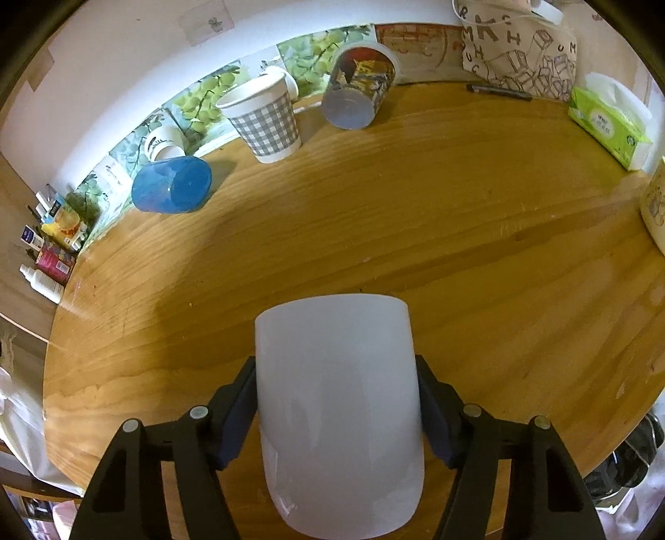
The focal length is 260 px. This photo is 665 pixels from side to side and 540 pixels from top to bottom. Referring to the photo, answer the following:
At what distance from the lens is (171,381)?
15.1 centimetres

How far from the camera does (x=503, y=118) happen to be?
0.199m

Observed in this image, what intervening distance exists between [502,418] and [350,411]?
88mm

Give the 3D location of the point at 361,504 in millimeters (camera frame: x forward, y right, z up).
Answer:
(63, 8, -69)

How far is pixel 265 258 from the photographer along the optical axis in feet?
0.575

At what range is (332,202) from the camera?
0.184 meters

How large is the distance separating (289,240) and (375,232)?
6.1 cm

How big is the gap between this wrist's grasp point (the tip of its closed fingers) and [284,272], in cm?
7.1

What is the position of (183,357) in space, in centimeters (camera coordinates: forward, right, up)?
(15.7, -11.0, -4.6)

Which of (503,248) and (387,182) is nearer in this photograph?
(503,248)

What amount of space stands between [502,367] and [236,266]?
0.608ft

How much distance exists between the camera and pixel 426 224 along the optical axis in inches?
6.20

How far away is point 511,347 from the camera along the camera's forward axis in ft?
0.370

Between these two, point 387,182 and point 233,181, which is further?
point 233,181

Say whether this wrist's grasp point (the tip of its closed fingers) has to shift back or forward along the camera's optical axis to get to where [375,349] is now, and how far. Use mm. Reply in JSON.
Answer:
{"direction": "back", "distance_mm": 48}

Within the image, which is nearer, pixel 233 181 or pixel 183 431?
pixel 183 431

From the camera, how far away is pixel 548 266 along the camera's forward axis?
0.124 m

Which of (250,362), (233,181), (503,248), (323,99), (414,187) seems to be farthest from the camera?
(233,181)

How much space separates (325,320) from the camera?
82mm

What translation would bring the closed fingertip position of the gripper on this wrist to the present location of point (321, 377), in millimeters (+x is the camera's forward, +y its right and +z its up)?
(-53, -6, 10)

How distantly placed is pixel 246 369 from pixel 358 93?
0.237m

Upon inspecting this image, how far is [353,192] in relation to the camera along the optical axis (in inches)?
7.27

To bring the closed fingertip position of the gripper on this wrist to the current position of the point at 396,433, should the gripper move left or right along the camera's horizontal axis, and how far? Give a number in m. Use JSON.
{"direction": "right", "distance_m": 0.019}

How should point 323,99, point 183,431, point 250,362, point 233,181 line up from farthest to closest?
point 233,181 > point 323,99 > point 250,362 > point 183,431

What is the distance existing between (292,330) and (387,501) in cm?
6.9

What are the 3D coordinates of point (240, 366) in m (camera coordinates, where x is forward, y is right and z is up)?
(0.144, -0.059, -0.044)

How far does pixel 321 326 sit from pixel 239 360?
0.091 meters
